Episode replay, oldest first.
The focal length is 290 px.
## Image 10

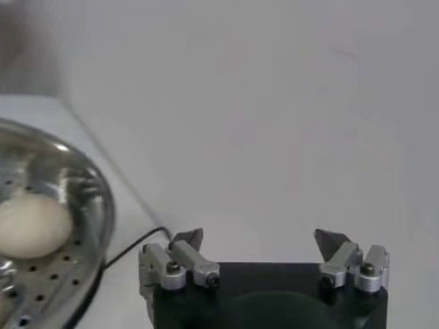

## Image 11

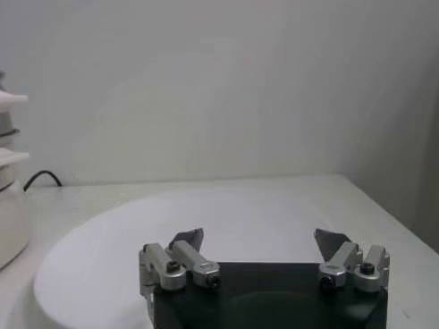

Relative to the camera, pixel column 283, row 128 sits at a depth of 24.0 in.
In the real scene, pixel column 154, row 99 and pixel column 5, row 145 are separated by 12.1 in, point to point.
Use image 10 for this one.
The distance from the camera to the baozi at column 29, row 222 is 12.5 in.
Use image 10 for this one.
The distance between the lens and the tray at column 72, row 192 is 15.3 in.
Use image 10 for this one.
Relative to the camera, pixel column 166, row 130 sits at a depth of 23.0 in.
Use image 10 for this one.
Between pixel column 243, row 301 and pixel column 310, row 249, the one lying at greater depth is pixel column 310, row 249.
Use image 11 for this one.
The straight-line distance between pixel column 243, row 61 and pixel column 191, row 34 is 4.4 in.
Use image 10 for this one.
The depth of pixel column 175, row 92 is 21.8 in.
